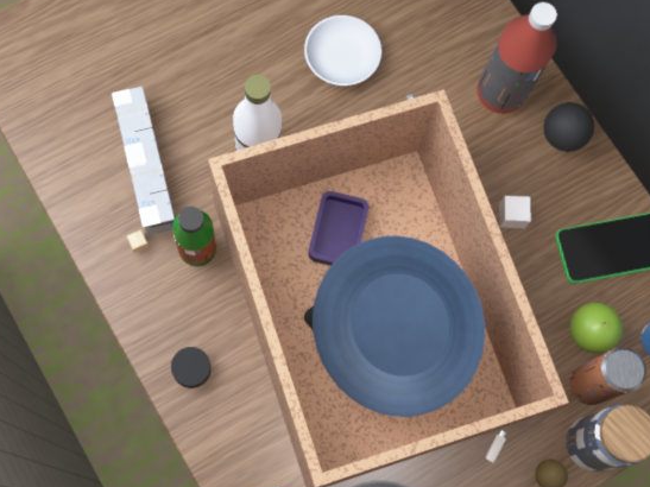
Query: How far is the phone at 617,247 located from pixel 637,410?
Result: 0.27 m.
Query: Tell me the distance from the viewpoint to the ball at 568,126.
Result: 1.36 m.
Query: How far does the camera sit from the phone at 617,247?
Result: 1.37 m.
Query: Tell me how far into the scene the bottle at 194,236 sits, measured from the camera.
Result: 1.23 m.
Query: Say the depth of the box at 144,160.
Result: 1.32 m.
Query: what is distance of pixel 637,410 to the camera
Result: 1.18 m.
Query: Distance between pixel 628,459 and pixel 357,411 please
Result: 0.33 m.
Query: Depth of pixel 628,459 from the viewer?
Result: 1.16 m.
